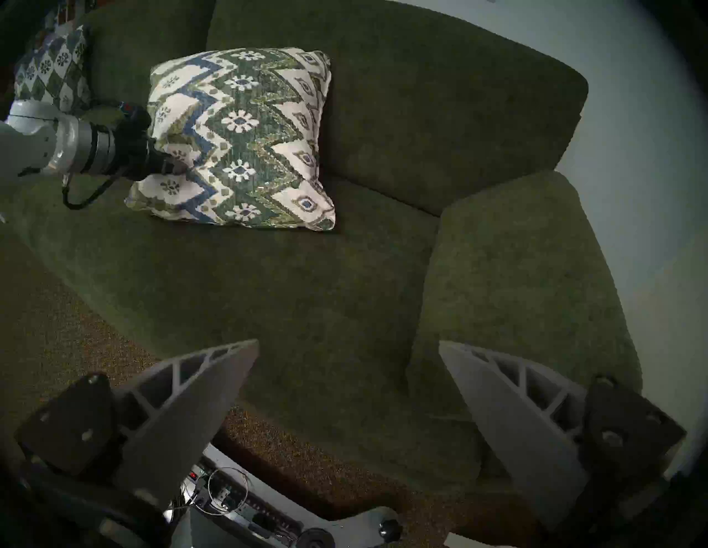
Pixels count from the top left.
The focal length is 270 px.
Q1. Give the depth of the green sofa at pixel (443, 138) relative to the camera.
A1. Close to 58.3 cm.

